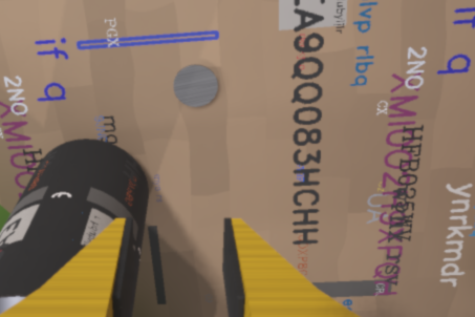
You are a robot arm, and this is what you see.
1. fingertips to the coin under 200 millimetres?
yes
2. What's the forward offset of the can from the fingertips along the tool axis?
Estimated 61 millimetres.
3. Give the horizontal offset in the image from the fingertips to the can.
That's 49 millimetres left.
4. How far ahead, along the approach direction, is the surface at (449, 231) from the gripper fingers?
Roughly 141 millimetres.
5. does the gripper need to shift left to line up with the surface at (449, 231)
no
